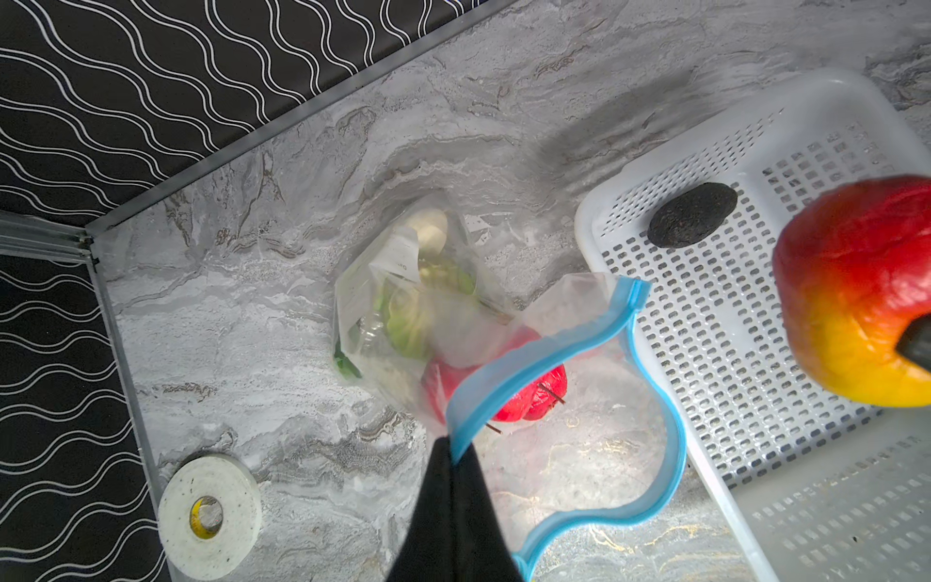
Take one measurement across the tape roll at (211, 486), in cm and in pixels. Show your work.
Actual span ≈ 12.2 cm
Edges: (158, 517), (261, 517)
Span in pixels = 261 - 158 = 103 px
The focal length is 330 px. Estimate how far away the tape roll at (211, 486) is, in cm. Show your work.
Distance = focal length × actual span / span in pixels = 330 × 12.2 / 103 = 39.1 cm
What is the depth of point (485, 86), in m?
0.410
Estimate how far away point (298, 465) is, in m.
0.374
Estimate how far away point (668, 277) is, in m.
0.353
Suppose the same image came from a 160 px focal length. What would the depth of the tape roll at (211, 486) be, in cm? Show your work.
Distance = focal length × actual span / span in pixels = 160 × 12.2 / 103 = 19.0 cm
